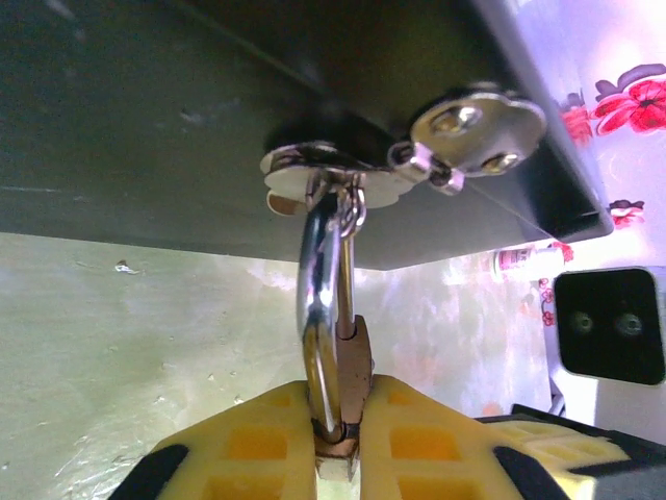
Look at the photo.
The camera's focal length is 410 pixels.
In this picture, how far from the camera is the brass padlock at (356, 360)?
About 84 mm
How much is the distance from the brass padlock at (356, 360) to point (634, 165)?
About 582 mm
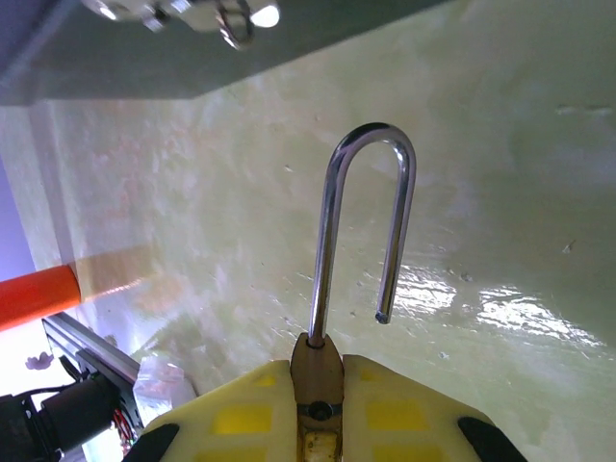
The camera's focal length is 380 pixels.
In this picture, how far from the camera is the worktop at (500, 145)?
About 102 mm
How much is the distance from the worktop at (500, 145) to point (405, 57)?
About 39 mm
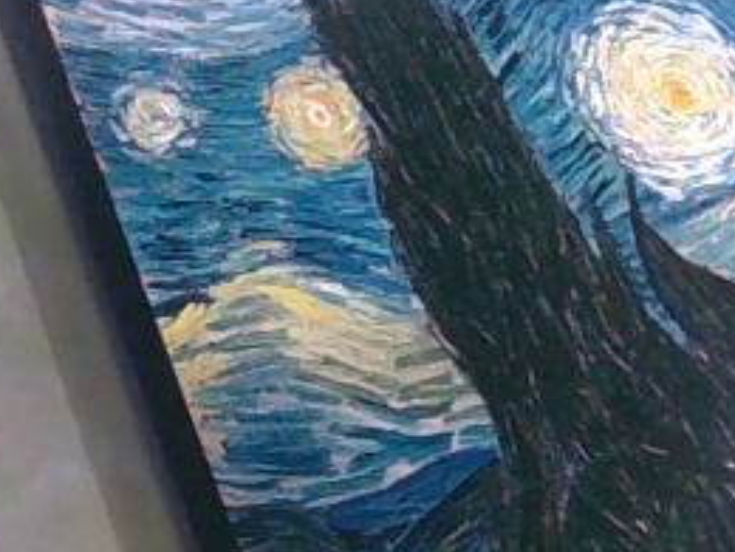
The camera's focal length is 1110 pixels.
In this picture, how far from the camera is the painted box at (603, 219)?
About 153 mm
How much is the distance from point (156, 210) to the painted box at (603, 219)?
About 60 mm
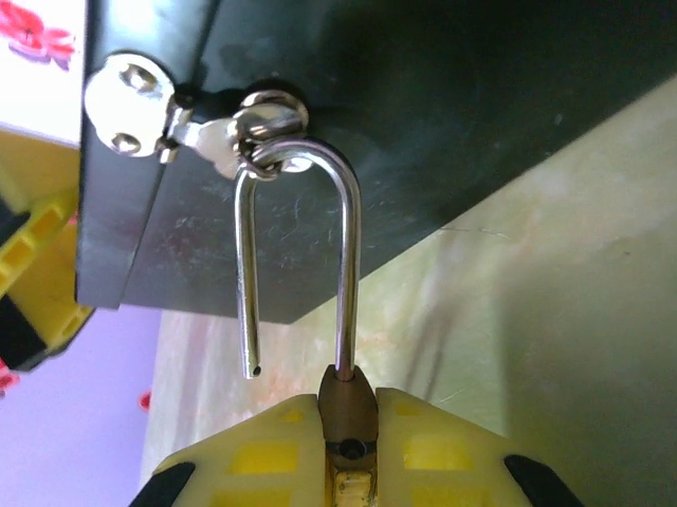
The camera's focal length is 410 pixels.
In this picture, how far from the camera is the shackle at (349, 265)?
About 82 mm
How much is the distance from point (30, 229) to point (452, 337)?
About 122 mm
